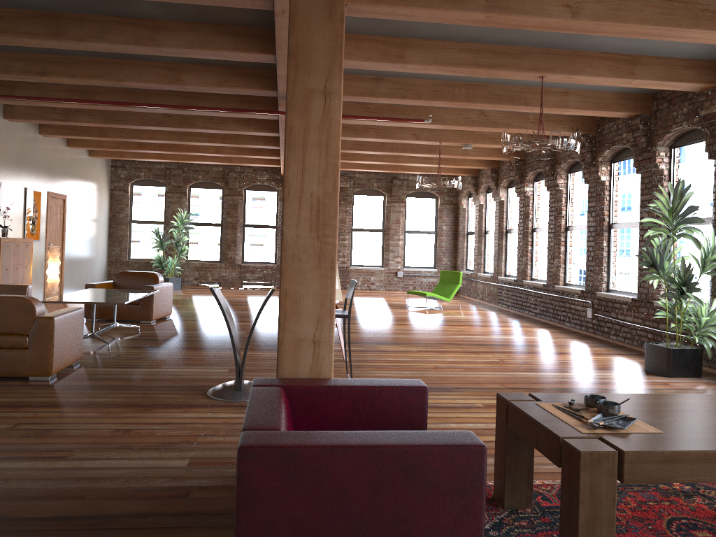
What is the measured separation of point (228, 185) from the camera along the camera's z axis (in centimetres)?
1644

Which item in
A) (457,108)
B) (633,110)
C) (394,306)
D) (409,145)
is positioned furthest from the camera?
(394,306)

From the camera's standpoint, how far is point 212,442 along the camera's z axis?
12.9ft

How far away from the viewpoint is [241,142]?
11.8 m

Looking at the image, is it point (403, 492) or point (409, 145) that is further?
point (409, 145)

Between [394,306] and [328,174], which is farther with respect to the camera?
[394,306]

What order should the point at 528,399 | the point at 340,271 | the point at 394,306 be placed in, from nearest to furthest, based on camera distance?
the point at 528,399 → the point at 394,306 → the point at 340,271

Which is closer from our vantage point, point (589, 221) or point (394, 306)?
point (589, 221)

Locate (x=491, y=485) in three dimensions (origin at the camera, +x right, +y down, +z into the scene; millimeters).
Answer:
(711, 1311, 3304)

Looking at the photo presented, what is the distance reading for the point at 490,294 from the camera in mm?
14340

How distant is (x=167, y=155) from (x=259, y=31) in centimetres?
914

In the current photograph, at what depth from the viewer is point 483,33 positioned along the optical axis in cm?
605

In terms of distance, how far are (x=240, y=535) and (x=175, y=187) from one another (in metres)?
15.1

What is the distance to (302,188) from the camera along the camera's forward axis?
126 inches

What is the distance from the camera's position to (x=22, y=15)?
229 inches

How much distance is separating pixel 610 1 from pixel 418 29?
179 cm

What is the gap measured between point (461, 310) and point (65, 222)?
27.7ft

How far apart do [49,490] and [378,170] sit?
12648mm

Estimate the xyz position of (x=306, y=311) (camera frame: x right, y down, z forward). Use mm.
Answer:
(-265, 370, 3197)

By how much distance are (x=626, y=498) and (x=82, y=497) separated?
2736mm

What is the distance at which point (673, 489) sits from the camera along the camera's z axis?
3.34 meters

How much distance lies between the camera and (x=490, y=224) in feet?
49.4

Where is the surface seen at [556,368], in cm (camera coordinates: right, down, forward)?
(218, 141, 682)
